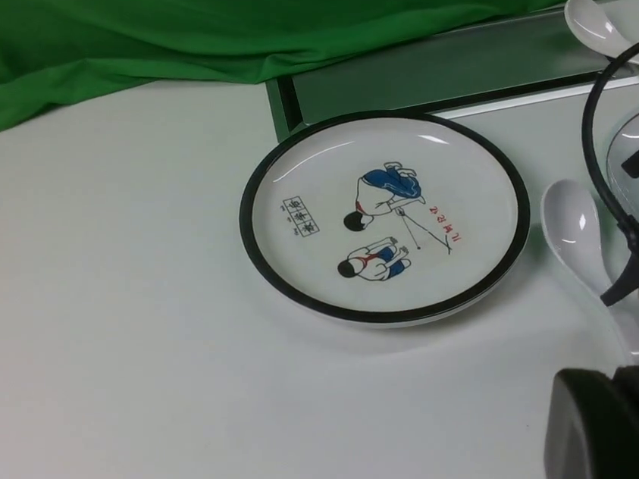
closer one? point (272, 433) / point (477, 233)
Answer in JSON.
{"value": "point (272, 433)"}

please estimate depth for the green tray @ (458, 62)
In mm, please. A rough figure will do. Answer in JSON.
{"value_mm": 538}

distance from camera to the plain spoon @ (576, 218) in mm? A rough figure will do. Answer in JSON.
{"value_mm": 418}

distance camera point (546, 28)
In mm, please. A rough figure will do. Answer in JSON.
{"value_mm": 557}

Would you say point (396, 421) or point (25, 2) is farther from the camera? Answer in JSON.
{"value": "point (25, 2)"}

